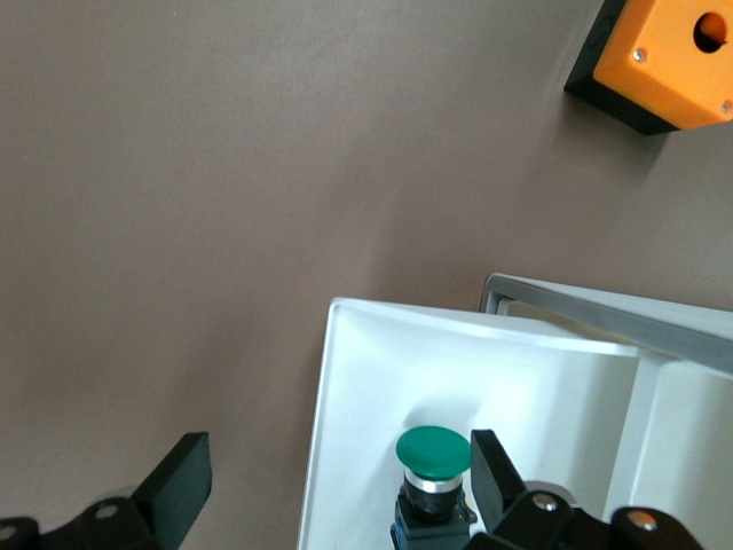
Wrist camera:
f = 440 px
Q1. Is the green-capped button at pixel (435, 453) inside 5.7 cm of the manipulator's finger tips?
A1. no

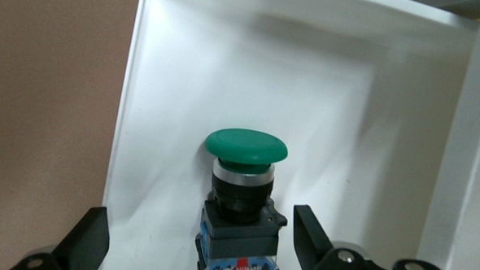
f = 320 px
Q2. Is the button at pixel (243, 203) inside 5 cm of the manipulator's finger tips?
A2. yes

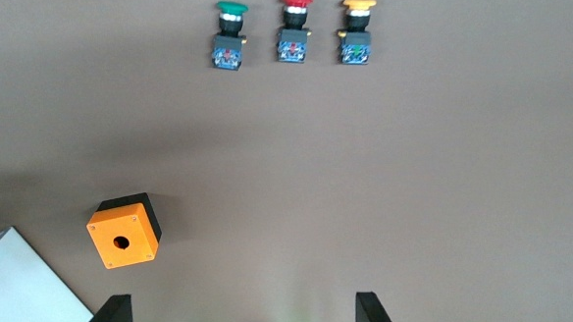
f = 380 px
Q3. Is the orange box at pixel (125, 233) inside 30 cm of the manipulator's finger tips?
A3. no

